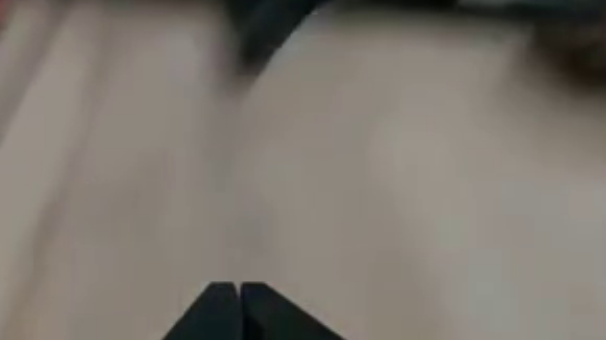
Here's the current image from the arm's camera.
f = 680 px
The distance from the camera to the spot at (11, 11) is 525 mm.
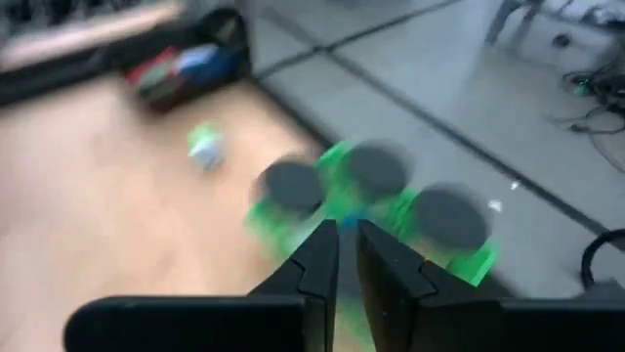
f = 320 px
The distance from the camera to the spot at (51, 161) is 348 mm.
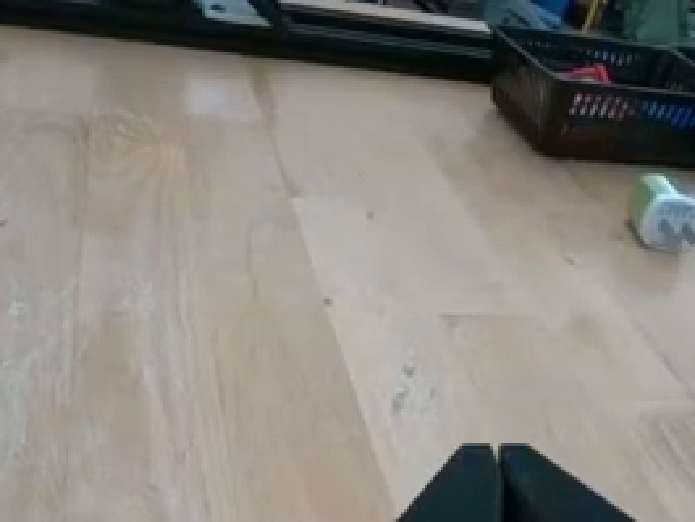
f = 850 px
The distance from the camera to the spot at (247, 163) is 448 mm.
